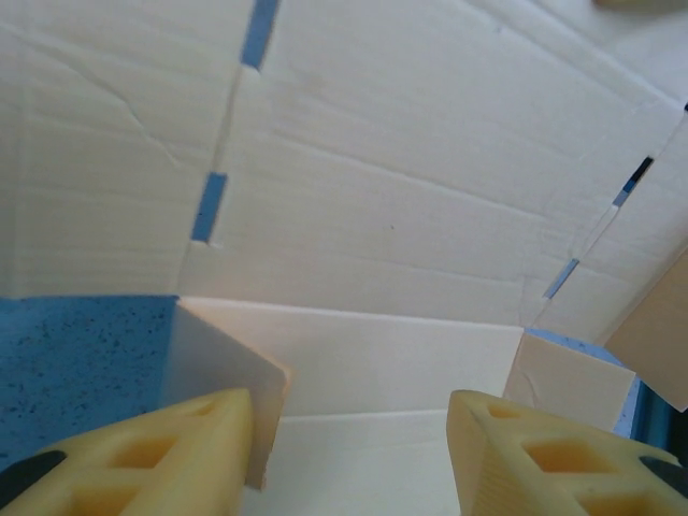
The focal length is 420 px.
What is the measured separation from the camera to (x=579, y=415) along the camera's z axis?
171mm

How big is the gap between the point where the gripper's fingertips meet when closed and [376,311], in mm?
46

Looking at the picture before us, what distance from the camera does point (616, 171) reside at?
14.2cm

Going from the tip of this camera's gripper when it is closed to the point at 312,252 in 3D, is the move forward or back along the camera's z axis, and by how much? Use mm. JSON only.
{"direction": "forward", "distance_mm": 18}

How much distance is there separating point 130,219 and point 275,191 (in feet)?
0.103

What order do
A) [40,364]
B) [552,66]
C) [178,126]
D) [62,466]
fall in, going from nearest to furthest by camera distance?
[62,466]
[178,126]
[552,66]
[40,364]

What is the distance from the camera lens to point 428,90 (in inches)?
3.89

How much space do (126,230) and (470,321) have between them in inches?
4.84

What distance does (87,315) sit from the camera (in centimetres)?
24.5

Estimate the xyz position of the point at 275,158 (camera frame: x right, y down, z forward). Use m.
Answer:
(-0.015, -0.022, 0.093)

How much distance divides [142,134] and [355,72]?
45 millimetres

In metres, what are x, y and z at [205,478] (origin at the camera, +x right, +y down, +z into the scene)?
(-0.022, 0.035, 0.066)

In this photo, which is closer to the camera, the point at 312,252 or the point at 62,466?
the point at 62,466

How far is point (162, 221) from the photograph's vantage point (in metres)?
0.090

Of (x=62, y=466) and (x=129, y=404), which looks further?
(x=129, y=404)

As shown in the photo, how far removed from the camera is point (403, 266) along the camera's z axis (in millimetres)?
127

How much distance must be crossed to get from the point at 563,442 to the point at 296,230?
2.82 inches

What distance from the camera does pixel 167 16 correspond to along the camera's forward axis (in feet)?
0.235

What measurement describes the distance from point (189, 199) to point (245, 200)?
0.040 ft

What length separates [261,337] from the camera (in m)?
0.116

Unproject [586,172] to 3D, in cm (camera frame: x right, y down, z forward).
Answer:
(8.0, -2.8, 13.7)

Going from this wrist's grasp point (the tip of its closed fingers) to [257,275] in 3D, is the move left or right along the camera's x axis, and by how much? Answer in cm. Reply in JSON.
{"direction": "left", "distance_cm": 2.4}

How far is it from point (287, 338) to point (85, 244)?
57mm

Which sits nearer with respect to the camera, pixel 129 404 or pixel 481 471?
pixel 481 471

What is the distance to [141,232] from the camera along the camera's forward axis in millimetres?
89

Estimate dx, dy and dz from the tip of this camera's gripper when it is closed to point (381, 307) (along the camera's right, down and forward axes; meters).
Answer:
(0.011, -0.018, 0.042)

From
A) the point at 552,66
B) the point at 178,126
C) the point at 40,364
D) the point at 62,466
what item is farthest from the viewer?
the point at 40,364
